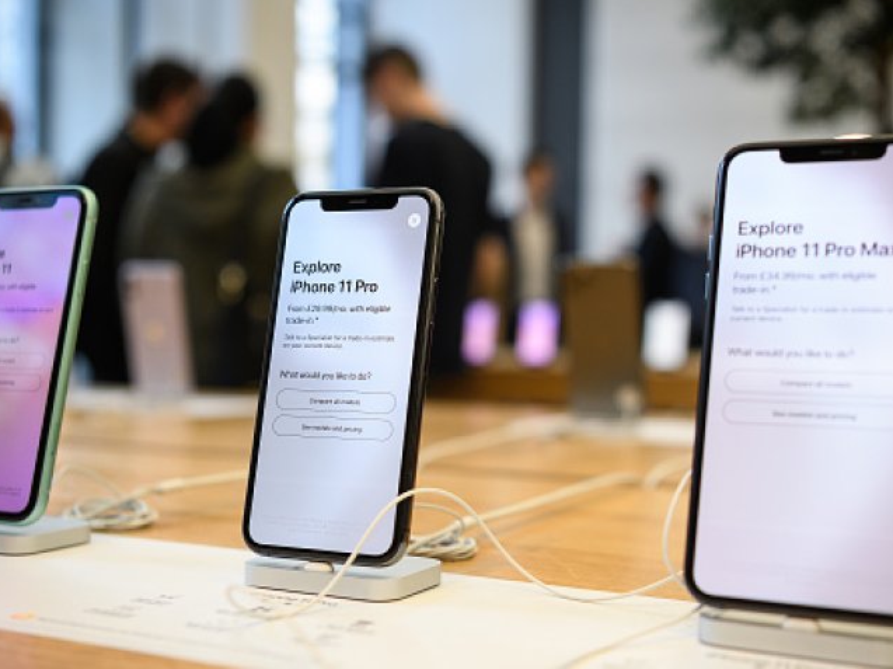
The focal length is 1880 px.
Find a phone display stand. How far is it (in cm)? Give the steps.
Location: (352, 579)
Edge pixels: (246, 575), (439, 581)
Span in the image = √((439 − 246)² + (581 − 575)²) = 193 px
Actual span ≈ 7.1 cm
Depth = focal length × actual span ÷ span in the image = 1880 × 7.1 ÷ 193 = 69.2 cm
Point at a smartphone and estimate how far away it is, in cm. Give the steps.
Location: (825, 380)
Edge pixels: (803, 616), (846, 140)
Span in the image = √((846 − 803)² + (616 − 140)²) = 478 px
Actual span ≈ 16.0 cm
Depth = focal length × actual span ÷ span in the image = 1880 × 16.0 ÷ 478 = 62.9 cm
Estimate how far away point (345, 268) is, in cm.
71.7
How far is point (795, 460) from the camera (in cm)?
63.0
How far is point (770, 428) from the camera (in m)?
0.636
